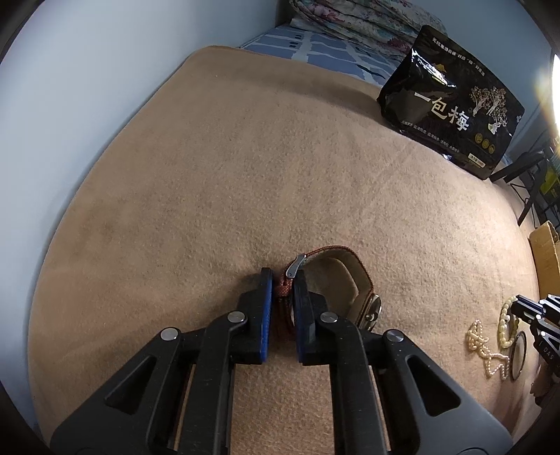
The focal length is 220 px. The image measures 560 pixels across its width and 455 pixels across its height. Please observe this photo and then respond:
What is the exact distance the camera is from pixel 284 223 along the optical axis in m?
0.14

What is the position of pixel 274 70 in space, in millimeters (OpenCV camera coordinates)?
(-9, -217, 257)

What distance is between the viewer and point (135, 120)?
6.68 inches

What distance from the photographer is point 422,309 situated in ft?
0.40

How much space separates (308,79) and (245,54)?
0.12 metres

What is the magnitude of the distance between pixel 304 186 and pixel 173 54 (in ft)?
0.89

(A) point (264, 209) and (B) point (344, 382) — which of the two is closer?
(B) point (344, 382)

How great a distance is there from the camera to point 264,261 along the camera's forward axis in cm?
12.5

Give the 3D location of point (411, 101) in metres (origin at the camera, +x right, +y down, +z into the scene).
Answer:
(0.164, -0.150, 0.203)

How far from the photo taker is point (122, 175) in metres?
0.14

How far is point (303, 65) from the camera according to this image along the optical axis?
289mm

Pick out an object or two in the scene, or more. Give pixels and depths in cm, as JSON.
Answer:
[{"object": "zippered pouch", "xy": [345, 280], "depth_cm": 12.6}, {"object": "tan blanket", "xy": [244, 175], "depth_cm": 15.4}]

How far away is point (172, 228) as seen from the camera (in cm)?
12.4

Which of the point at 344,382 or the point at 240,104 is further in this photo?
the point at 240,104

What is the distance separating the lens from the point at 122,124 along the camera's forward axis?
17.5 cm

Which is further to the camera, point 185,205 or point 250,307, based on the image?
point 185,205

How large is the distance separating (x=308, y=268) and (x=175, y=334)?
0.09 metres

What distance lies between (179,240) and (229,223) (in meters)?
0.03
